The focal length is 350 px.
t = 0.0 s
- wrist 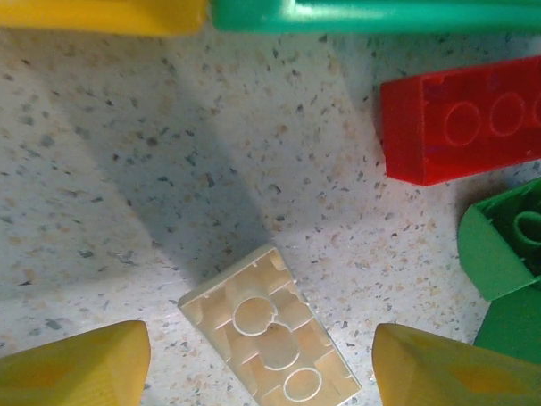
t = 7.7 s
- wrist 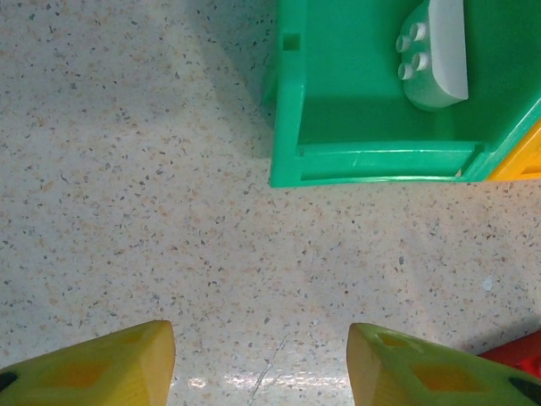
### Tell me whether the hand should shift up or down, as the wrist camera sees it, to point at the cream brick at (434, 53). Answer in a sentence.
As shown by the wrist cam, the gripper reaches the cream brick at (434, 53) in aim by moving up.

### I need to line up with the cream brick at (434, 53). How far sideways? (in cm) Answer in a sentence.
The arm's lateral step to align the jaws with the cream brick at (434, 53) is 9.1 centimetres to the right.

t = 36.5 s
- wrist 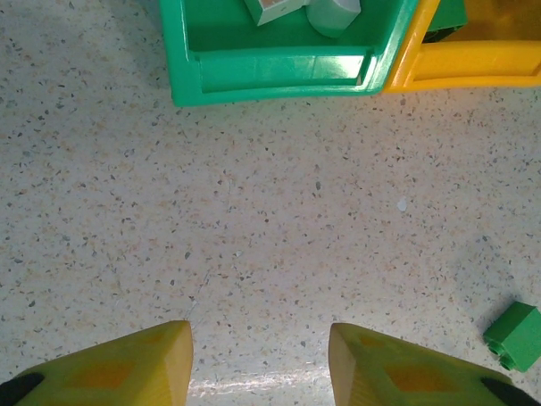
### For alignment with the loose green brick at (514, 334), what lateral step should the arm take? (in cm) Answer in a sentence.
The off-center distance of the loose green brick at (514, 334) from the gripper centerline is 18.2 centimetres to the right.

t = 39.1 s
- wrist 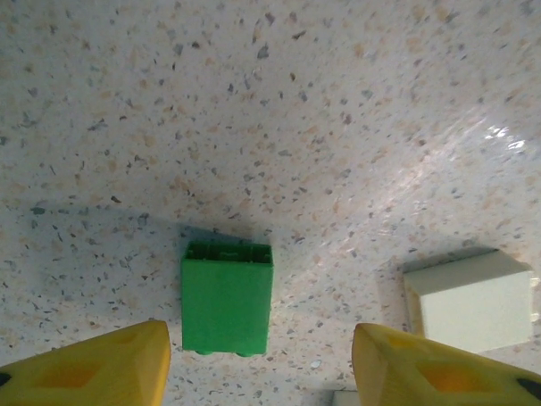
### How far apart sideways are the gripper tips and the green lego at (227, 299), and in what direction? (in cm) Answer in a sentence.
The lateral move that lines the hand up with the green lego at (227, 299) is 1.2 centimetres to the left.

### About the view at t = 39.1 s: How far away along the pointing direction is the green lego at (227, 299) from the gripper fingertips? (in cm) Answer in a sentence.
Depth-wise, along the approach, the green lego at (227, 299) lies in front of the fingers by 2.7 centimetres.

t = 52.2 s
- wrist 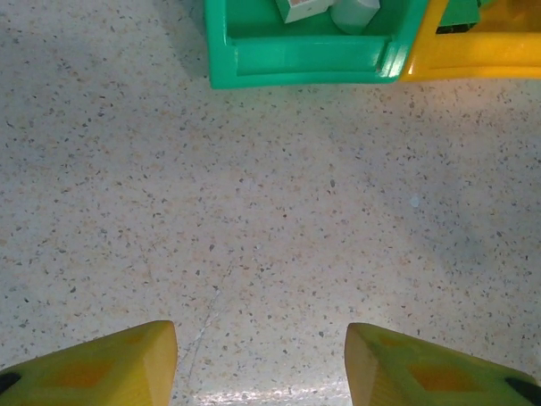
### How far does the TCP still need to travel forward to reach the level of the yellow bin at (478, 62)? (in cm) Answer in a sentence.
The remaining forward travel before the fingers are even with the yellow bin at (478, 62) is 17.2 centimetres.

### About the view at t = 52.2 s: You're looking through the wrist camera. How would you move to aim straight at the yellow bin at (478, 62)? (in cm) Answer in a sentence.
Before approaching the yellow bin at (478, 62), the arm must first move 13.7 centimetres to the right and 5.9 centimetres up.

